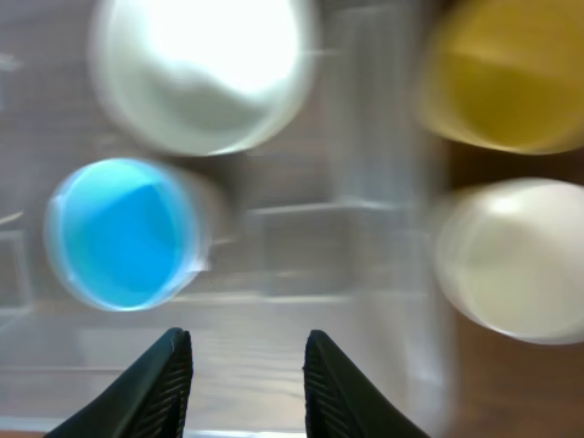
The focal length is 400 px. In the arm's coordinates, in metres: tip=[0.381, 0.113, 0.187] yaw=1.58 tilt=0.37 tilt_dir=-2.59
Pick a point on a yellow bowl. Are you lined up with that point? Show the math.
Yellow bowl: at (527, 89)
Where the gripper would land: (299, 236)
Error right in the image ~ 0.118 m
Error up in the image ~ 0.088 m
Image right, in the arm's axes = (cos(yaw), sin(yaw)) = (cos(1.58), sin(1.58)) = (-0.009, 1.000)
Image up, in the arm's axes = (-sin(yaw), cos(yaw)) = (-1.000, -0.009)
Move = error right * image right + error up * image up = 0.118 * (-0.009, 1.000) + 0.088 * (-1.000, -0.009) = (-0.089, 0.117) m
Goal = tip + move = (0.381, 0.113) + (-0.089, 0.117) = (0.292, 0.230) m
Length of the move = sqrt((-0.089)**2 + 0.117**2) = 0.147 m
Lined up (within 0.02 m)? 0.147 >= 0.02, so no
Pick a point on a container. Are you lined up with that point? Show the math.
Container: at (537, 239)
Where the gripper would land: (299, 236)
Error right in the image ~ 0.122 m
Error up in the image ~ 0.013 m
Image right, in the arm's axes = (cos(yaw), sin(yaw)) = (cos(1.58), sin(1.58)) = (-0.009, 1.000)
Image up, in the arm's axes = (-sin(yaw), cos(yaw)) = (-1.000, -0.009)
Move = error right * image right + error up * image up = 0.122 * (-0.009, 1.000) + 0.013 * (-1.000, -0.009) = (-0.014, 0.122) m
Goal = tip + move = (0.381, 0.113) + (-0.014, 0.122) = (0.367, 0.235) m
Length of the move = sqrt((-0.014)**2 + 0.122**2) = 0.123 m
Lined up (within 0.02 m)? 0.123 >= 0.02, so no
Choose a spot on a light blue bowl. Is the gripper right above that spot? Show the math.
Light blue bowl: at (121, 223)
Where the gripper would land: (299, 236)
Error right in the image ~ -0.092 m
Error up in the image ~ 0.017 m
Image right, in the arm's axes = (cos(yaw), sin(yaw)) = (cos(1.58), sin(1.58)) = (-0.009, 1.000)
Image up, in the arm's axes = (-sin(yaw), cos(yaw)) = (-1.000, -0.009)
Move = error right * image right + error up * image up = -0.092 * (-0.009, 1.000) + 0.017 * (-1.000, -0.009) = (-0.016, -0.092) m
Goal = tip + move = (0.381, 0.113) + (-0.016, -0.092) = (0.365, 0.021) m
Length of the move = sqrt((-0.016)**2 + (-0.092)**2) = 0.093 m
Lined up (within 0.02 m)? 0.093 >= 0.02, so no
